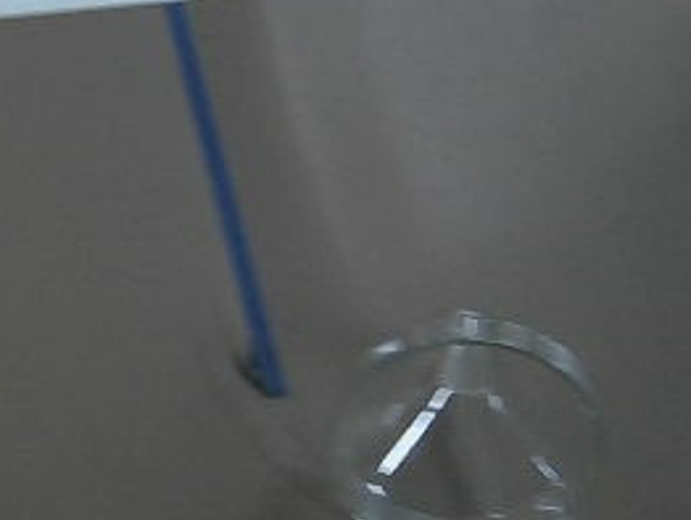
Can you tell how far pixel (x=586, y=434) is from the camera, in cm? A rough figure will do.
about 59cm
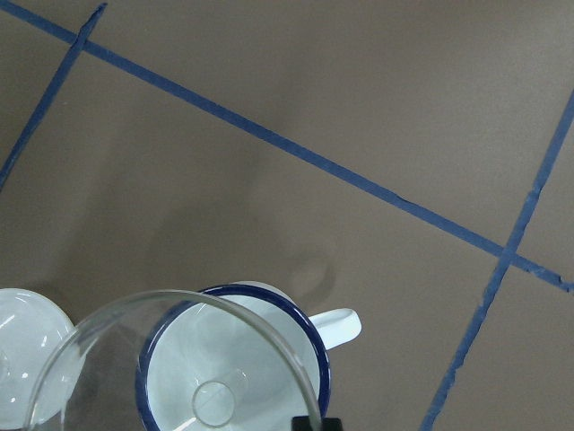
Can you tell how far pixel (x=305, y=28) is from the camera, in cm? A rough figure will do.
about 35cm
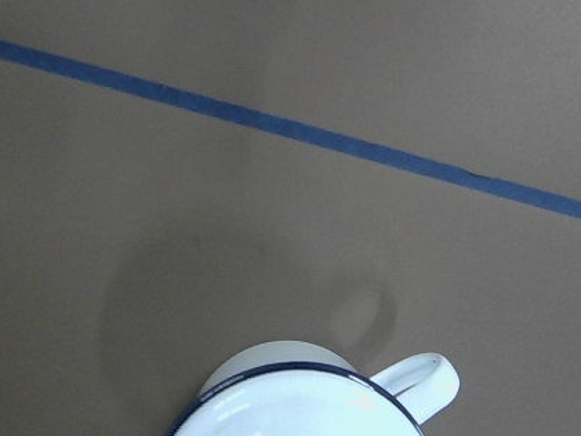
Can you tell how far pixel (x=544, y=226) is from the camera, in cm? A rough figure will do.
about 34cm
